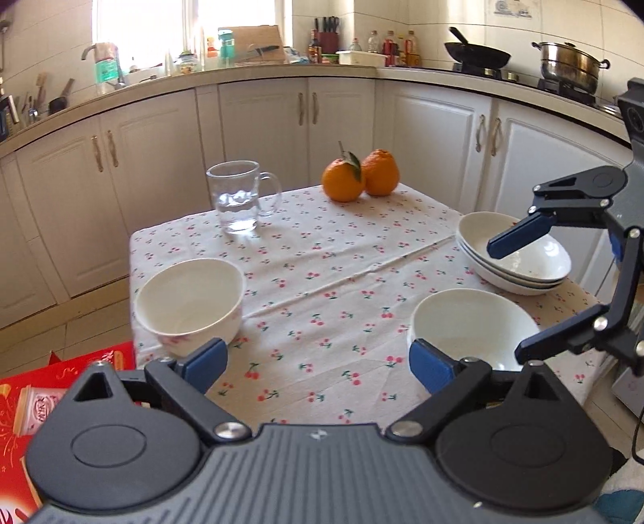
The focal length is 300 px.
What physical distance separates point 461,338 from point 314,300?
0.162 m

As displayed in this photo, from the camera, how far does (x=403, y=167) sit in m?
1.312

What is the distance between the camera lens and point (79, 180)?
0.797 metres

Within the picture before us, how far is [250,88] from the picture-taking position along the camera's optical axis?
0.981m

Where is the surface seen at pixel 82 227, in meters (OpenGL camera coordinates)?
(-0.912, 0.168, -0.883)

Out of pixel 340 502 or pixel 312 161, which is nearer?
pixel 340 502

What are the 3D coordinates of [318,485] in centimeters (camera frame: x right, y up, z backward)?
(0.0, -3.5, -4.1)

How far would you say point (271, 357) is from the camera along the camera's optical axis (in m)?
0.266

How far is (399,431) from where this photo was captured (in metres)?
0.056

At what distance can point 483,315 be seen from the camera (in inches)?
9.33

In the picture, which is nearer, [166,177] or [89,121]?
[89,121]

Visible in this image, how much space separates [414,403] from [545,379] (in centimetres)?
17.4

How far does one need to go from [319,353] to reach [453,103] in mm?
1099

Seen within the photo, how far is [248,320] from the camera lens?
30.3 centimetres

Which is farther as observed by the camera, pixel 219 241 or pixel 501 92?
pixel 501 92

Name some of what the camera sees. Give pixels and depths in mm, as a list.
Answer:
- flowered white bowl (189, 306): 299 mm
- plain white bowl (469, 327): 243 mm
- cherry-print tablecloth (322, 258): 396 mm

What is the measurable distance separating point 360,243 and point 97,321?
1.200 meters

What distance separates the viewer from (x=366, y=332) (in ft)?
0.957
